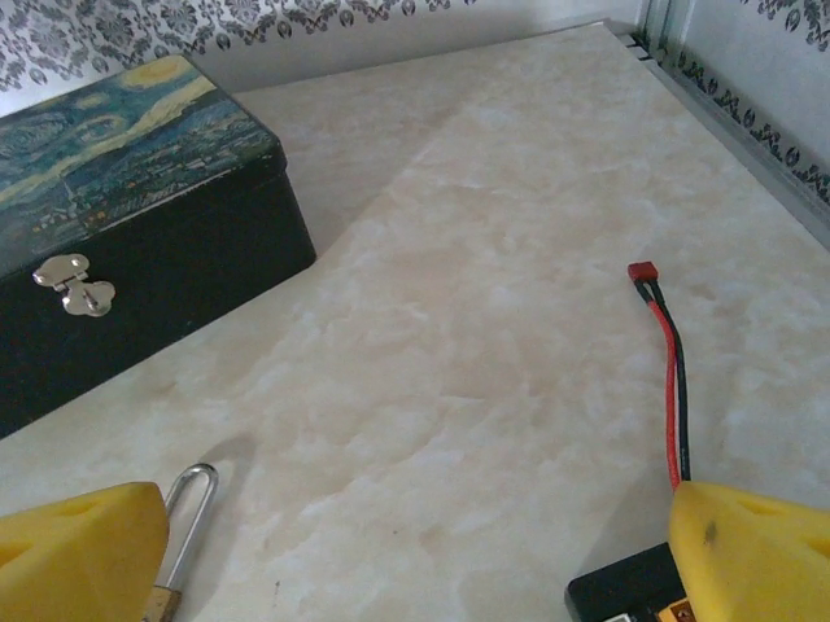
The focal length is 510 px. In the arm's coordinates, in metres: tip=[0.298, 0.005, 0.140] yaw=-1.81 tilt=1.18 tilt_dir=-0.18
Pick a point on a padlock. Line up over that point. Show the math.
Padlock: at (161, 601)
Going straight down, the gripper lands: below the picture
Offset right in the picture ≈ -0.118 m
Offset up in the picture ≈ 0.012 m
Picture right, in the arm's axes = (cos(yaw), sin(yaw)) = (cos(-1.81), sin(-1.81)) = (-0.237, -0.972)
Picture up, in the arm's axes = (-sin(yaw), cos(yaw)) = (0.972, -0.237)
Move = offset right * picture right + offset up * picture up = -0.118 * (-0.237, -0.972) + 0.012 * (0.972, -0.237) = (0.040, 0.112) m
Goal = tip + move = (0.298, 0.005) + (0.040, 0.112) = (0.338, 0.117) m
Length of the move = sqrt(0.040^2 + 0.112^2) = 0.119 m
Lined up before the move (within 0.02 m)? 0.119 >= 0.02, so no
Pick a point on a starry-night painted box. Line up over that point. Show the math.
Starry-night painted box: at (117, 246)
Going straight down, the gripper lands: below the picture
Offset right in the picture ≈ -0.152 m
Offset up in the picture ≈ 0.152 m
Picture right, in the arm's axes = (cos(yaw), sin(yaw)) = (cos(-1.81), sin(-1.81)) = (-0.237, -0.972)
Picture up, in the arm's axes = (-sin(yaw), cos(yaw)) = (0.972, -0.237)
Move = offset right * picture right + offset up * picture up = -0.152 * (-0.237, -0.972) + 0.152 * (0.972, -0.237) = (0.184, 0.112) m
Goal = tip + move = (0.298, 0.005) + (0.184, 0.112) = (0.482, 0.117) m
Length of the move = sqrt(0.184^2 + 0.112^2) = 0.215 m
Lined up before the move (within 0.02 m)? 0.215 >= 0.02, so no
